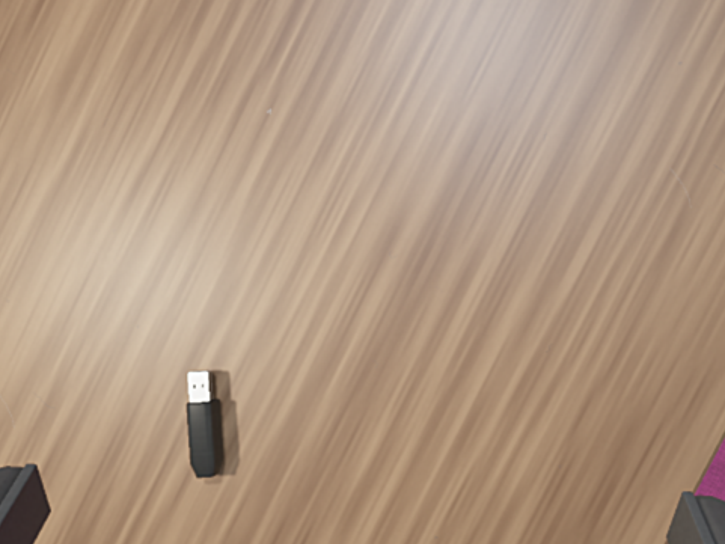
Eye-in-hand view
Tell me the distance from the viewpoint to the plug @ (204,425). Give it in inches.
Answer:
11.4 in, roughly.
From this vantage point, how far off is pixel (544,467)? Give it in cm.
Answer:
I'd say 27.6 cm.
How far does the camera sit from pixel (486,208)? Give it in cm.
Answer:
Its depth is about 28.4 cm.
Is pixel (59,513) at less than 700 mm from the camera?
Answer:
yes
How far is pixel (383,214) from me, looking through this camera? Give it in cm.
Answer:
That's 29.2 cm.
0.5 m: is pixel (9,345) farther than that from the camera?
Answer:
no
